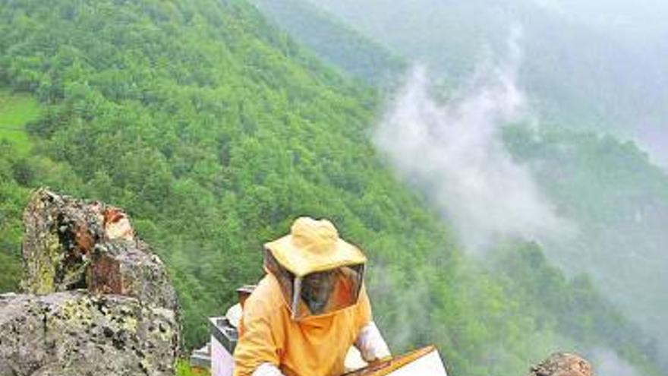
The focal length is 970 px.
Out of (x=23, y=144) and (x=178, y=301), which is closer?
(x=178, y=301)

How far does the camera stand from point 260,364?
22.5ft

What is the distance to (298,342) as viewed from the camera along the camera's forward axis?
7.14 m

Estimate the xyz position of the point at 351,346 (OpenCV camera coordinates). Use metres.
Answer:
(0.14, 1.26, 7.65)

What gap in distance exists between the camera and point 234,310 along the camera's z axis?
839 cm

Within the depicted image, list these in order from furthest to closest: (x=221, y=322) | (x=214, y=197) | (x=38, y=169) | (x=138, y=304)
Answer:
(x=214, y=197) > (x=38, y=169) > (x=221, y=322) > (x=138, y=304)

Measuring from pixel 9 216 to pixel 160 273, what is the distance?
42.0m

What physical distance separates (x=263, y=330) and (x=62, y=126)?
68.5m

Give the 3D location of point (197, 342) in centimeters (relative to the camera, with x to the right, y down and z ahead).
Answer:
(-495, 562, 3509)

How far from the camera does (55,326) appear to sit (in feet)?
20.1

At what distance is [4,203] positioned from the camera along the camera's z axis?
51.5m

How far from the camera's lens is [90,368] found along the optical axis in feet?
19.5

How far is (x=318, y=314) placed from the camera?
6965mm

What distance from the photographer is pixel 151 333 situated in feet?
21.0

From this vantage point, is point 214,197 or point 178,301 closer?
point 178,301

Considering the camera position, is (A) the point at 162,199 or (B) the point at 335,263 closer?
(B) the point at 335,263

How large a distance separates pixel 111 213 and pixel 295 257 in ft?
15.2

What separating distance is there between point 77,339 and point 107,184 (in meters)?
57.5

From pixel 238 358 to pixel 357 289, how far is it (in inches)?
39.2

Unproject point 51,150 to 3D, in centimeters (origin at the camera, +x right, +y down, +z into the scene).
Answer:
(-1938, -256, 6644)

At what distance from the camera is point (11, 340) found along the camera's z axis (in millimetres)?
5977

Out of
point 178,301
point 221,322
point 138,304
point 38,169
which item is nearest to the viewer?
point 138,304

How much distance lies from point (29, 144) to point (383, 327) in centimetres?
3029
